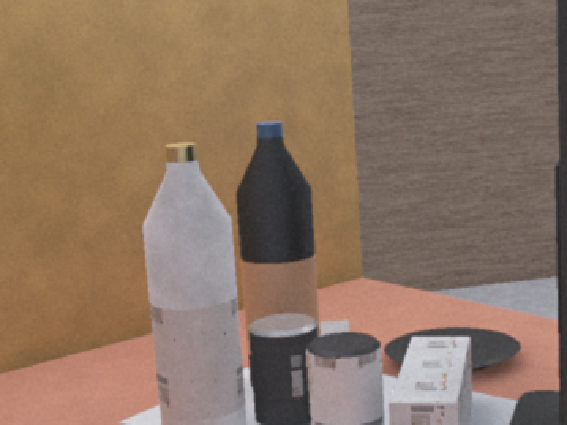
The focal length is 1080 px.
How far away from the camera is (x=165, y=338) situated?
1.073 metres

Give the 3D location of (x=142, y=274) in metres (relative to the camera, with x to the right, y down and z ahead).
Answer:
(-0.198, 0.088, 1.541)

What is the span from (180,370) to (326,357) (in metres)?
0.147

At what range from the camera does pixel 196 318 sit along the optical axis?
1.060m

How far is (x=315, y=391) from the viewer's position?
41.55 inches

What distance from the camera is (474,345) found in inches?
53.75

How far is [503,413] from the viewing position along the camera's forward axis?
1140 millimetres

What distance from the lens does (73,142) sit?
4.777 feet

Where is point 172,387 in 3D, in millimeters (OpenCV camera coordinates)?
(-110, 175, 1079)

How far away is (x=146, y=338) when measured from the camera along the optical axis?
152.0cm

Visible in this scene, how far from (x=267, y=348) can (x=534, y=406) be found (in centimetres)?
29.0

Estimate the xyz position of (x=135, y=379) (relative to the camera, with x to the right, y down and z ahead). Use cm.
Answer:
(-18.3, 20.8, 134.7)

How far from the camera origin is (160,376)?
109.2 centimetres

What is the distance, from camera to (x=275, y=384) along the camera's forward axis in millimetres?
1126
